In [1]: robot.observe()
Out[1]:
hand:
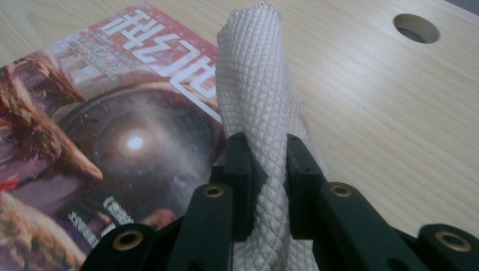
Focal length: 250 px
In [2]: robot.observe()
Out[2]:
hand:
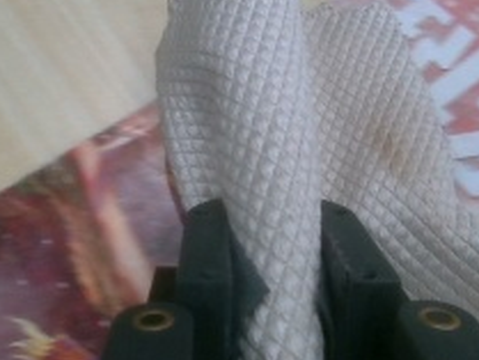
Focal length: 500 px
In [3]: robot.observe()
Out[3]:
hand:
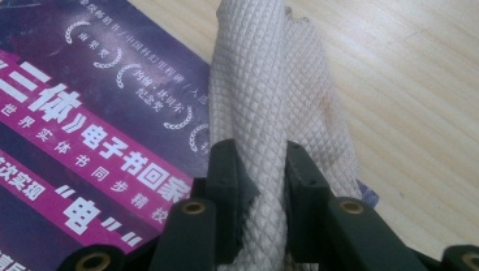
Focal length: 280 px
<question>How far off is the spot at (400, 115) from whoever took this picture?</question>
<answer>approximately 14.7cm</answer>
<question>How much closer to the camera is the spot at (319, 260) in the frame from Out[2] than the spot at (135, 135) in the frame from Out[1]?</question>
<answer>7.8cm</answer>
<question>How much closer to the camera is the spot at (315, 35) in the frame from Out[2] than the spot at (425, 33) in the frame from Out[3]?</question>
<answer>4.3cm</answer>
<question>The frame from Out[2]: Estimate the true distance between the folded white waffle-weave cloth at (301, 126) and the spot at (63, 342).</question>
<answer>approximately 6.7cm</answer>
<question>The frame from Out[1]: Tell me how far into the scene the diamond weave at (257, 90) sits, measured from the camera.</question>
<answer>approximately 9.5cm</answer>
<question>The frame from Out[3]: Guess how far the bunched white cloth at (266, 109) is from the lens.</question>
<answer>approximately 8.5cm</answer>
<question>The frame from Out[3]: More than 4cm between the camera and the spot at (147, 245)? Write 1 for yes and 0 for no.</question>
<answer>1</answer>
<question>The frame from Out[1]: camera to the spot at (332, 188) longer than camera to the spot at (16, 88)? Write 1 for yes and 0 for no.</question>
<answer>0</answer>
